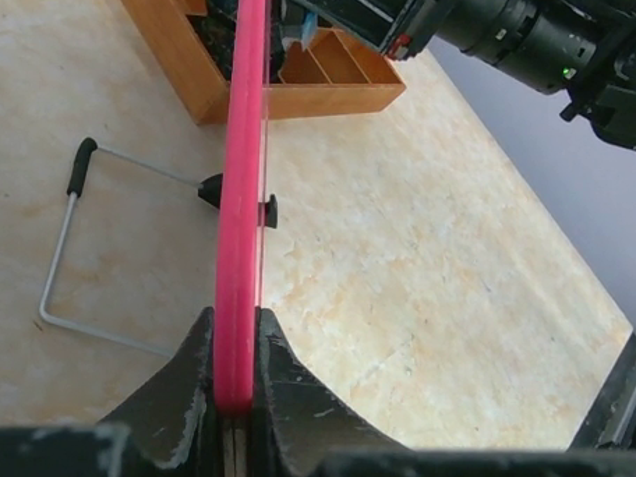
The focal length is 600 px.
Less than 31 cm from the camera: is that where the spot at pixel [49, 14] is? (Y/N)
N
